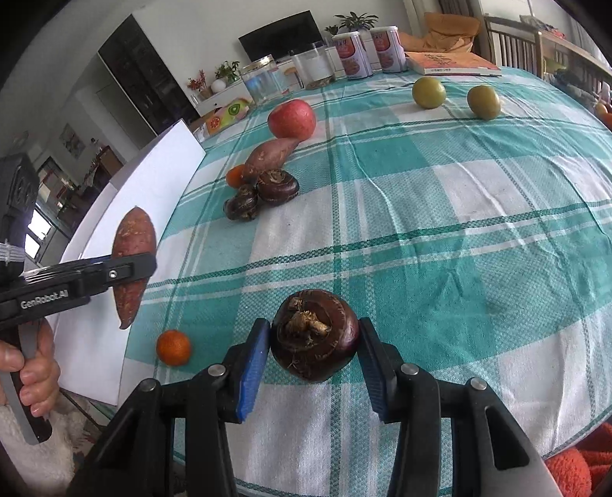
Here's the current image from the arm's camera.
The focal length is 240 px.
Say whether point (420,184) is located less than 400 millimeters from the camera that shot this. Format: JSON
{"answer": true}

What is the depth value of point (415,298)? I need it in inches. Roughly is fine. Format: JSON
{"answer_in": 5}

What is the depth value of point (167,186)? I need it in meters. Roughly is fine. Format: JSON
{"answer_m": 0.34}

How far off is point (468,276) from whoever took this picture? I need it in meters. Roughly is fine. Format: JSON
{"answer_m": 0.13}

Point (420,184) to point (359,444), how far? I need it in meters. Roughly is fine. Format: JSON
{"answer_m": 0.20}

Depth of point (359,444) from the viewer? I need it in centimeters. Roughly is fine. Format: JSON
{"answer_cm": 10}

